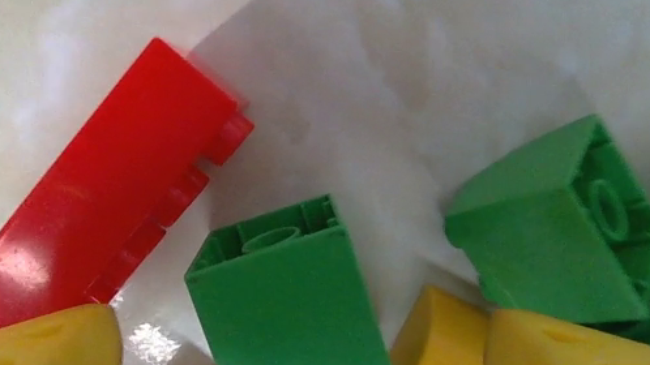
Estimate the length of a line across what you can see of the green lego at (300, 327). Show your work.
Physical span ≈ 3.1 cm
Edges: (213, 356), (370, 304)
Span in the image = √((370 − 213)² + (356 − 304)²) = 165 px
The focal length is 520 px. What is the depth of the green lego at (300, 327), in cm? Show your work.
Distance = focal length × physical span / span in the image = 520 × 3.1 / 165 = 9.8 cm
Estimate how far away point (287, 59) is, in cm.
12.2
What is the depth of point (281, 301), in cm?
9.5
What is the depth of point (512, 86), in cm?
12.4
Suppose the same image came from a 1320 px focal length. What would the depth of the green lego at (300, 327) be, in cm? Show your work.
Distance = focal length × physical span / span in the image = 1320 × 3.1 / 165 = 24.8 cm
